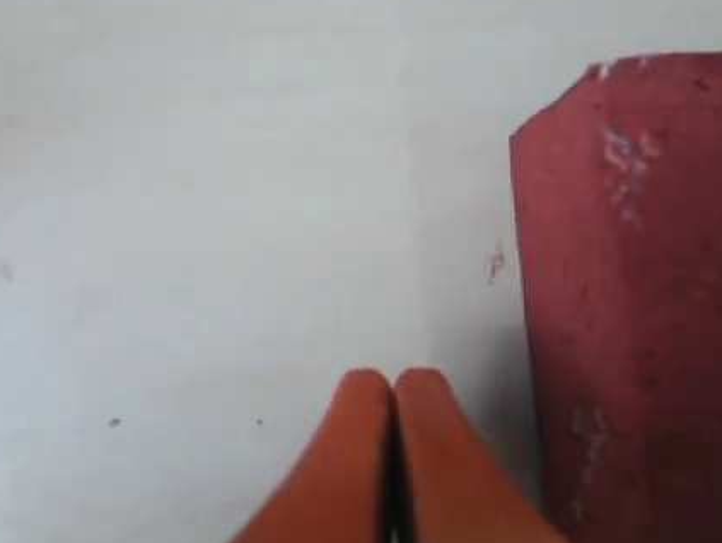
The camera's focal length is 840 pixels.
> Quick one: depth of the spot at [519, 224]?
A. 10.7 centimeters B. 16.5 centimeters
B.
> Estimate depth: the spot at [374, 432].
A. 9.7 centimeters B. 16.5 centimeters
A.
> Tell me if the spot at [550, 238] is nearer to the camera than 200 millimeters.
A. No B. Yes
B.
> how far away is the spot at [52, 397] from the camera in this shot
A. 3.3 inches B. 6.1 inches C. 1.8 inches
B.
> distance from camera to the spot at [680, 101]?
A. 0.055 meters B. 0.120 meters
B.
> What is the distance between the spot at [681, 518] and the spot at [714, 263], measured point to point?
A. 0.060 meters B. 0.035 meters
B.
